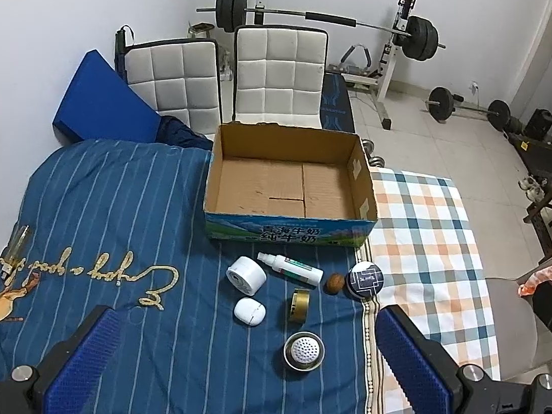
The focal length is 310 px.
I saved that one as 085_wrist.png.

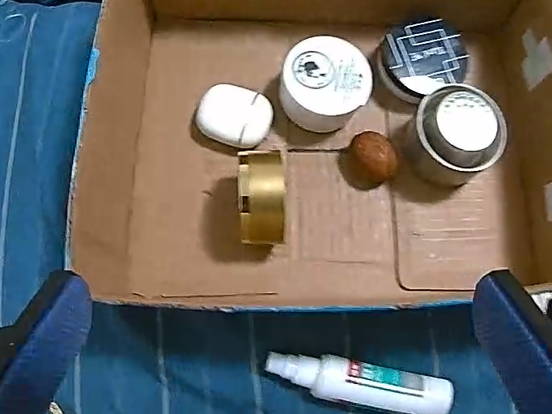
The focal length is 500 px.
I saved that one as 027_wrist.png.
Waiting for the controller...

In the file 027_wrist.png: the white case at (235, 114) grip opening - 6 cm
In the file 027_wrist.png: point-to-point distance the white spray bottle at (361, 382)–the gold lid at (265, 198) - 14 cm
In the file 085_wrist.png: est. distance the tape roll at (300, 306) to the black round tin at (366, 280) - 15 cm
